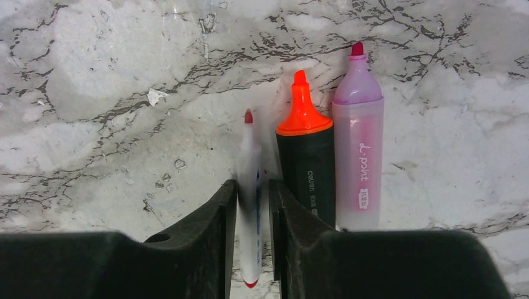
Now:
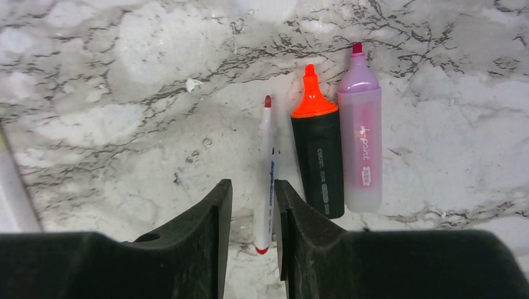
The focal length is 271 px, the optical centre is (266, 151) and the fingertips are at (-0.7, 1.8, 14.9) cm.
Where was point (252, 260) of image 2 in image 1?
[240, 286]
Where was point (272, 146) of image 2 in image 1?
[256, 168]
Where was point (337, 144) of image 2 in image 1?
[331, 165]
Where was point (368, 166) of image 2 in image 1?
[366, 188]
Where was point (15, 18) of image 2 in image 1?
out of view
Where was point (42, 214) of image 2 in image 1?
out of view
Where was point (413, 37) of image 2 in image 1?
[422, 34]
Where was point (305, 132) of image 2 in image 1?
[294, 152]
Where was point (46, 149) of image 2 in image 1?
out of view
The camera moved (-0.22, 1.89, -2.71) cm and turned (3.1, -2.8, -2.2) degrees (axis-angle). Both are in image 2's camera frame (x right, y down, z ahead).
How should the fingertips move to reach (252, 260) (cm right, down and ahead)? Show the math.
In image 1: (240, 286)
Lens distortion: small
With the camera's turn undone = (240, 286) rotated by (-3.1, 2.8, 2.2) degrees = (247, 303)
Parallax in y = 303 − 260 = 43 px
Pixels from centre = 303 − 151 = 152 px
Depth = (focal length × move down − pixels from centre × move ahead) ÷ parallax = (271 × 1.89 − 152 × (-2.71)) ÷ 43 = (512.19 − (-411.92)) ÷ 43 = 924.11 ÷ 43 = 21.5 cm
Right of the camera = (x − centre x) × depth ÷ focal length = (252 − 266) × 21.5 ÷ 271 = -1.1 cm
Down from the camera = (y − centre y) × depth ÷ focal length = (260 − 151) × 21.5 ÷ 271 = 8.6 cm
Offset = (right, down, depth) − fingertips = (-1.1, 8.6, 21.5) − (-0.7, 1.8, 14.9) = (-0.4, 6.8, 6.6) cm
Between the fingers? no
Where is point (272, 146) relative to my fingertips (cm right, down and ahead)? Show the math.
In image 1: (256, 168)
Lens distortion: small
With the camera's turn undone = (256, 168) rotated by (-3.1, 2.8, 2.2) degrees = (268, 183)
Parallax in y = 183 − 146 = 37 px
Pixels from centre = 183 − 151 = 32 px
Depth = (focal length × move down − pixels from centre × move ahead) ÷ parallax = (271 × 1.89 − 32 × (-2.71)) ÷ 37 = (512.19 − (-86.72)) ÷ 37 = 598.91 ÷ 37 = 16.2 cm
Right of the camera = (x − centre x) × depth ÷ focal length = (272 − 266) × 16.2 ÷ 271 = 0.4 cm
Down from the camera = (y − centre y) × depth ÷ focal length = (146 − 151) × 16.2 ÷ 271 = -0.3 cm
Offset = (right, down, depth) − fingertips = (0.4, -0.3, 16.2) − (-0.7, 1.8, 14.9) = (1.1, -2.1, 1.3) cm
Between the fingers? no
